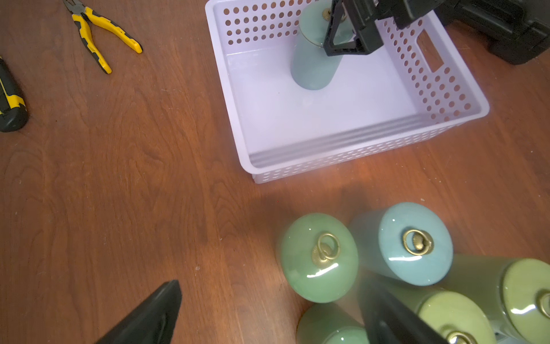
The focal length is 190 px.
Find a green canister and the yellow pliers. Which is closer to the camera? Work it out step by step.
Green canister: at (318, 251), depth ≈ 18.4 cm
Yellow pliers: at (84, 15), depth ≈ 34.1 cm
Depths: 18.4 < 34.1
Closer: green canister
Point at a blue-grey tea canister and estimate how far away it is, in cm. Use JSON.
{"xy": [402, 237], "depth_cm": 19.6}
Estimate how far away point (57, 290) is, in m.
0.242
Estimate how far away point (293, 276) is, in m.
0.184
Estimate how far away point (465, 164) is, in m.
0.324
